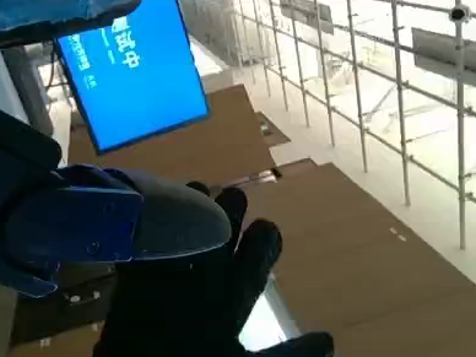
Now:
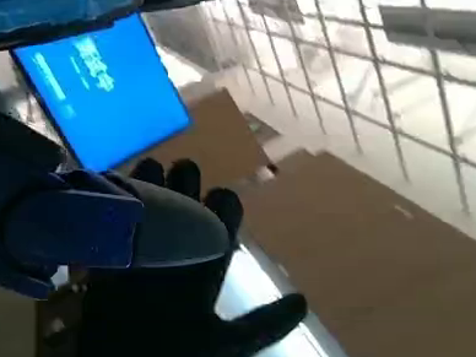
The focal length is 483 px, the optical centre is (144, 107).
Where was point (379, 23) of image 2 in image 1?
[409, 46]
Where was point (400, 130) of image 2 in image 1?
[411, 156]
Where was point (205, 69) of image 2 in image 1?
[225, 63]
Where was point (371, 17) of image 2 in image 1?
[402, 39]
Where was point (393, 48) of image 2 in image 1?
[419, 73]
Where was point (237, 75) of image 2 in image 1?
[256, 74]
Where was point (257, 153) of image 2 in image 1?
[263, 155]
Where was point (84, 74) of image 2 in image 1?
[112, 48]
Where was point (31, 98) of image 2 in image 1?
[55, 62]
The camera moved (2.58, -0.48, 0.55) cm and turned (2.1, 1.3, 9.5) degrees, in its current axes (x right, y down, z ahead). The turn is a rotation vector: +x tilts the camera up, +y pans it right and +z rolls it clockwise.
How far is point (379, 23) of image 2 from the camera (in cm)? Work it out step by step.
In image 1: (409, 46)
Lens distortion: small
With the camera's turn undone = (409, 46) rotated by (-2.1, -1.3, -9.5) degrees = (382, 23)
Shift in x = 382 − 379 = 3 px, too small to triangulate
Depth by eye ≈ 348.7 cm
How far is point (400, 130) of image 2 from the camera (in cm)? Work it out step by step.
In image 1: (411, 156)
Lens distortion: small
With the camera's turn undone = (411, 156) rotated by (-2.1, -1.3, -9.5) degrees = (403, 130)
Shift in x = 403 − 400 = 3 px, too small to triangulate
Depth by eye ≈ 365.8 cm
